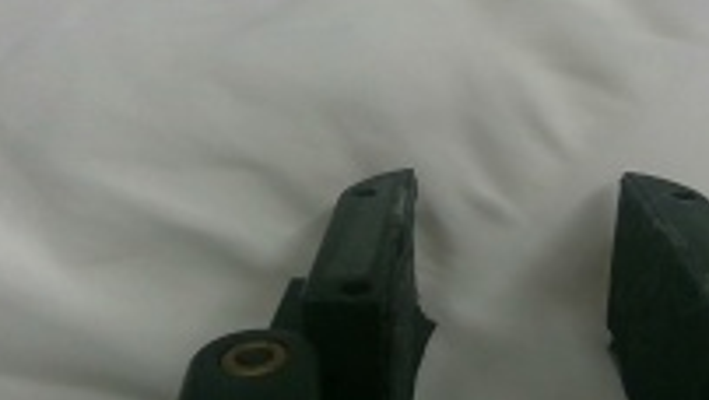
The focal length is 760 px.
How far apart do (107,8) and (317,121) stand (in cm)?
6.2

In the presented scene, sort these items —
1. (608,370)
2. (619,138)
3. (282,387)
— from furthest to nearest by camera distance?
(619,138), (608,370), (282,387)

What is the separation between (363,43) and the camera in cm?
18.1

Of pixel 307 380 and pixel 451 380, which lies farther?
pixel 451 380

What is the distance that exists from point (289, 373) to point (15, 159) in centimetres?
12.2

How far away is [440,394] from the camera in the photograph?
0.439ft

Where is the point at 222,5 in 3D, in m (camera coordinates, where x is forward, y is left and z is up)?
(0.192, 0.031, 0.047)

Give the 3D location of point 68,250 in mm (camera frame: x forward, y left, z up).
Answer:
(159, 56, -10)

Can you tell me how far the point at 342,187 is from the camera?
0.164 metres

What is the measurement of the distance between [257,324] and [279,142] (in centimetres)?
4.5

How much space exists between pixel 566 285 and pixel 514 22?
0.233 ft

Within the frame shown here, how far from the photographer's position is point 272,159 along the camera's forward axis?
0.553 feet

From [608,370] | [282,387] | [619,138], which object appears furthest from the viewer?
[619,138]

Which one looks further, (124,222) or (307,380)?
(124,222)

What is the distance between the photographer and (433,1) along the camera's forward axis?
188 mm

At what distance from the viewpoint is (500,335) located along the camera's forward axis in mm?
140

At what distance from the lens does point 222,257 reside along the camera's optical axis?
15.6 cm

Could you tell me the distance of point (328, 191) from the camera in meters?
0.164

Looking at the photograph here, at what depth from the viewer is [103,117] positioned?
17.4 centimetres

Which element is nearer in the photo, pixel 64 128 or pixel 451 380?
pixel 451 380

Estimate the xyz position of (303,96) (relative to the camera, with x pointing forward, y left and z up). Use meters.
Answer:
(0.174, 0.011, 0.023)

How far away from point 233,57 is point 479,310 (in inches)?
3.25
